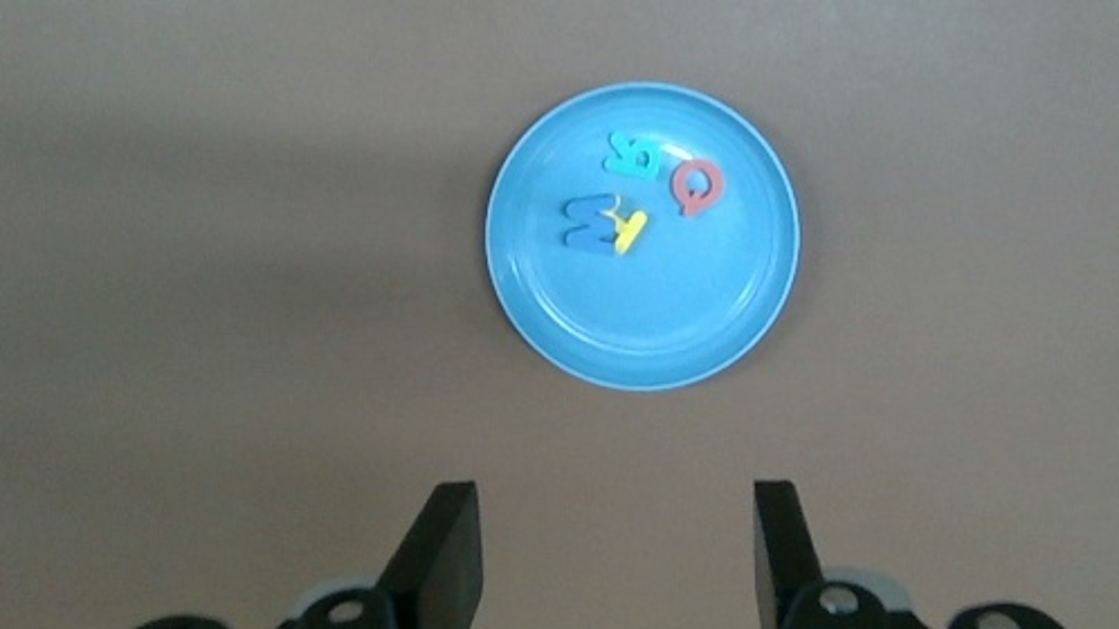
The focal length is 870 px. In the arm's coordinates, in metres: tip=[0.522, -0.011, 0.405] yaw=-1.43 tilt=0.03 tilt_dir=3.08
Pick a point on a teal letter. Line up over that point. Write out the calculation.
Teal letter: pixel (628, 151)
Spot straight below the gripper: (653, 203)
Gap right in the image ≈ -0.016 m
Gap up in the image ≈ 0.034 m
Image right, in the arm's axes = (cos(yaw), sin(yaw)) = (cos(-1.43), sin(-1.43)) = (0.140, -0.990)
Image up, in the arm's axes = (-sin(yaw), cos(yaw)) = (0.990, 0.140)
Move = gap right × image right + gap up × image up = -0.016 × (0.140, -0.990) + 0.034 × (0.990, 0.140) = (0.031, 0.021) m
New position = tip + move = (0.522, -0.011) + (0.031, 0.021) = (0.553, 0.010) m
Distance to move = √(0.031² + 0.021²) = 0.037 m
Lined up to begin with (within 0.02 m)? 0.037 ≥ 0.02, so no
